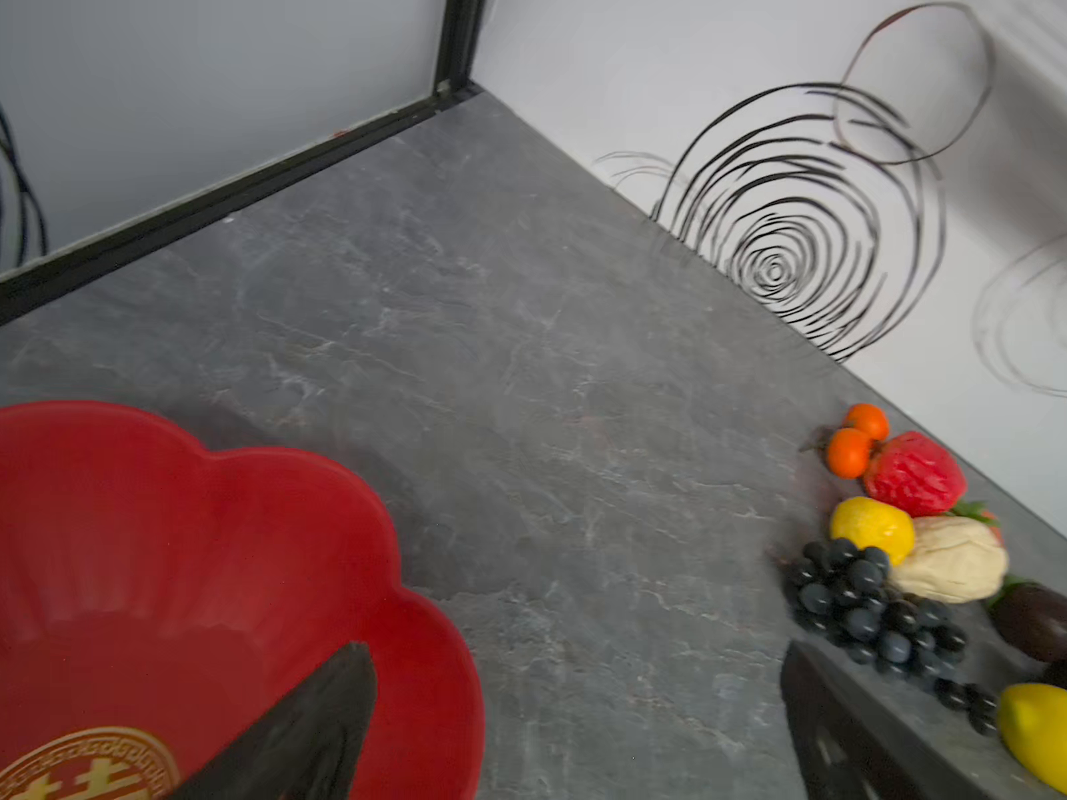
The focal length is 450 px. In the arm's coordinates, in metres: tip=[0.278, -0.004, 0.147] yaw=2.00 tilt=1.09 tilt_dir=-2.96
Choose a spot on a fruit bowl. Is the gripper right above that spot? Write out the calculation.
Fruit bowl: at (159, 573)
Going straight down, the gripper lands at: (466, 682)
Error right in the image ~ -0.123 m
Error up in the image ~ 0.036 m
Image right, in the arm's axes = (cos(yaw), sin(yaw)) = (cos(2.00), sin(2.00)) = (-0.416, 0.909)
Image up, in the arm's axes = (-sin(yaw), cos(yaw)) = (-0.909, -0.416)
Move = error right * image right + error up * image up = -0.123 * (-0.416, 0.909) + 0.036 * (-0.909, -0.416) = (0.018, -0.127) m
Goal = tip + move = (0.278, -0.004) + (0.018, -0.127) = (0.296, -0.131) m
Length of the move = sqrt(0.018**2 + (-0.127)**2) = 0.128 m
Lined up (within 0.02 m)? 0.128 >= 0.02, so no
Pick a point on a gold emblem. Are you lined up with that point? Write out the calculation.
Gold emblem: at (101, 762)
Going straight down, the gripper lands at: (466, 682)
Error right in the image ~ -0.118 m
Error up in the image ~ -0.023 m
Image right, in the arm's axes = (cos(yaw), sin(yaw)) = (cos(2.00), sin(2.00)) = (-0.416, 0.909)
Image up, in the arm's axes = (-sin(yaw), cos(yaw)) = (-0.909, -0.416)
Move = error right * image right + error up * image up = -0.118 * (-0.416, 0.909) + (-0.023) * (-0.909, -0.416) = (0.070, -0.098) m
Goal = tip + move = (0.278, -0.004) + (0.070, -0.098) = (0.348, -0.102) m
Length of the move = sqrt(0.070**2 + (-0.098)**2) = 0.120 m
Lined up (within 0.02 m)? 0.120 >= 0.02, so no
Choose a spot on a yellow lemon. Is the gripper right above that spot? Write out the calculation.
Yellow lemon: at (1065, 740)
Going straight down, the gripper lands at: (466, 682)
Error right in the image ~ 0.432 m
Error up in the image ~ -0.029 m
Image right, in the arm's axes = (cos(yaw), sin(yaw)) = (cos(2.00), sin(2.00)) = (-0.416, 0.909)
Image up, in the arm's axes = (-sin(yaw), cos(yaw)) = (-0.909, -0.416)
Move = error right * image right + error up * image up = 0.432 * (-0.416, 0.909) + (-0.029) * (-0.909, -0.416) = (-0.153, 0.405) m
Goal = tip + move = (0.278, -0.004) + (-0.153, 0.405) = (0.125, 0.401) m
Length of the move = sqrt((-0.153)**2 + 0.405**2) = 0.433 m
Lined up (within 0.02 m)? 0.433 >= 0.02, so no
